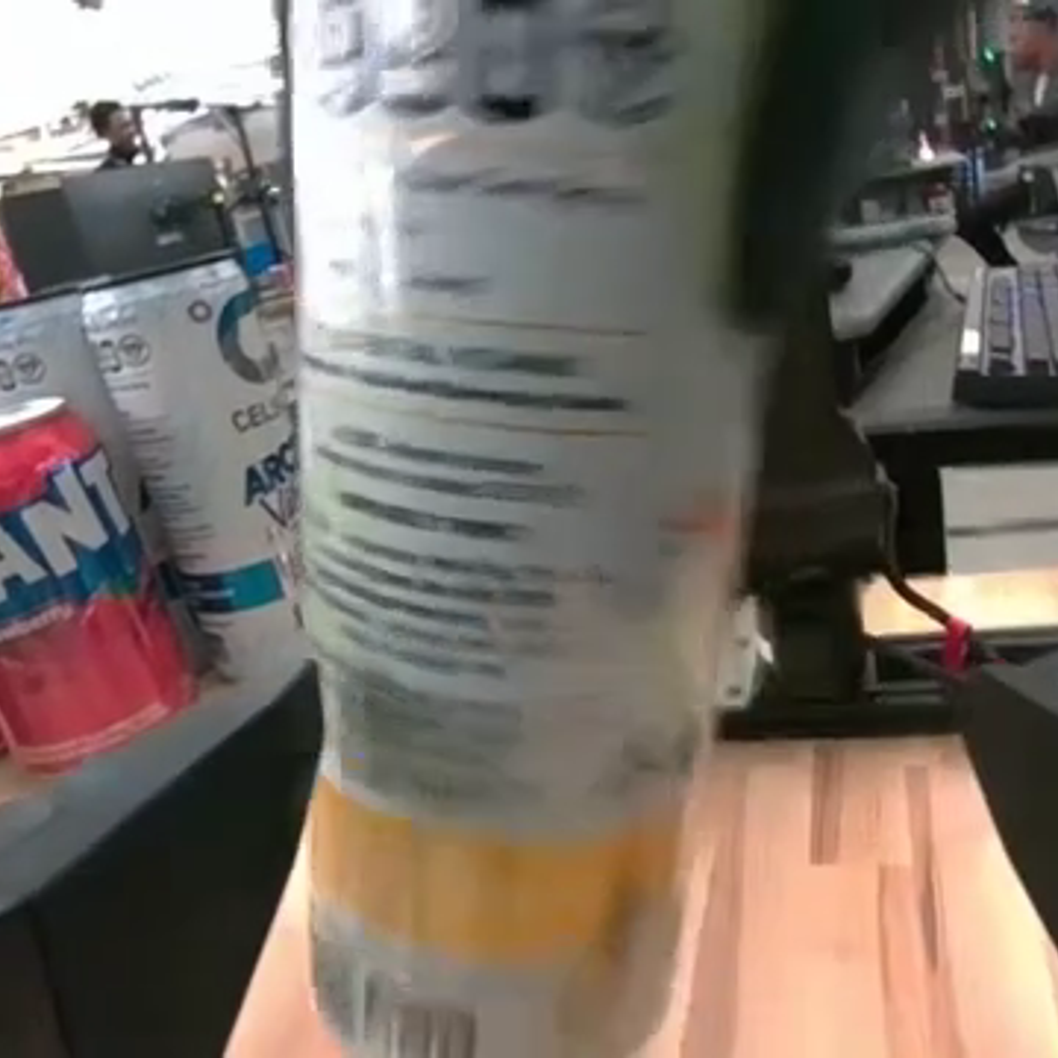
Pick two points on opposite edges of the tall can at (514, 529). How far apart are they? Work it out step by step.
True span ≈ 5.0 cm
Edge pixels: (304, 529), (742, 529)
Span in the image = 742 - 304 = 438 px
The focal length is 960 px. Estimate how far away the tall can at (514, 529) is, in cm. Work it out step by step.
Depth = focal length * true span / span in the image = 960 * 5.0 / 438 = 11.0 cm
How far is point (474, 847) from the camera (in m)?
0.112
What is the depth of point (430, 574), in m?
0.102
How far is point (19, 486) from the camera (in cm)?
29.1
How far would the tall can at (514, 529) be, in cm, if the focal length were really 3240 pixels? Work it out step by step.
Depth = focal length * true span / span in the image = 3240 * 5.0 / 438 = 37.0 cm
